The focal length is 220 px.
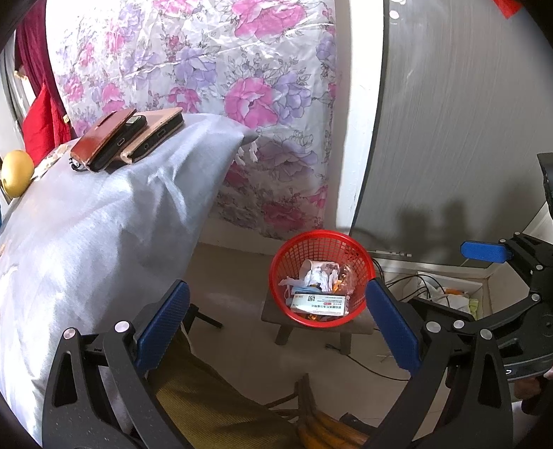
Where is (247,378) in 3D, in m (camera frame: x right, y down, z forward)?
(-0.103, 0.552, 0.631)

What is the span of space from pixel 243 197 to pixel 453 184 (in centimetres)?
59.6

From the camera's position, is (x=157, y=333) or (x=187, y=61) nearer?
(x=157, y=333)

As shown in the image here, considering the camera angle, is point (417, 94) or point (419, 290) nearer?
point (417, 94)

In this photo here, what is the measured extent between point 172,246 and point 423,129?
0.53 m

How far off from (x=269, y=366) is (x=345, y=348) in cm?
27.3

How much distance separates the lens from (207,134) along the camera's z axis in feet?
0.69

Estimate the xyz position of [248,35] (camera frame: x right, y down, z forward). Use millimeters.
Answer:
(-42, -283, 233)

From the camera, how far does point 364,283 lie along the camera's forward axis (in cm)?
41.9

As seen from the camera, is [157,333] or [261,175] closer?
[157,333]

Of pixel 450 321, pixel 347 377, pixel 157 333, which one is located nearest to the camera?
pixel 157 333

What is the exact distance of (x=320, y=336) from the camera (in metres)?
0.70

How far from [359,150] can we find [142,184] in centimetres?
43.8

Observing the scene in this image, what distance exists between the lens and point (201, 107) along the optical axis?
37.9 cm

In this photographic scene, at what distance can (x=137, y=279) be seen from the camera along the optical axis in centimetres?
14.9

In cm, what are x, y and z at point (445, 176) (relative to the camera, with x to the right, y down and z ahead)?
(45.7, -12.9, 44.8)

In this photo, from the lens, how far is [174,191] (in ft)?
0.60

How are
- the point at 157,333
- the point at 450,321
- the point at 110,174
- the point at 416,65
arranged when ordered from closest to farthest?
the point at 157,333 < the point at 450,321 < the point at 110,174 < the point at 416,65

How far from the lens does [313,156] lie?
37.7cm

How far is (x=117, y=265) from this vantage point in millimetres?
133

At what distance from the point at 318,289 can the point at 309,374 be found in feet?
1.40

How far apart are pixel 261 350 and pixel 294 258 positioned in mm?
433

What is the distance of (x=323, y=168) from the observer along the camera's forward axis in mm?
407
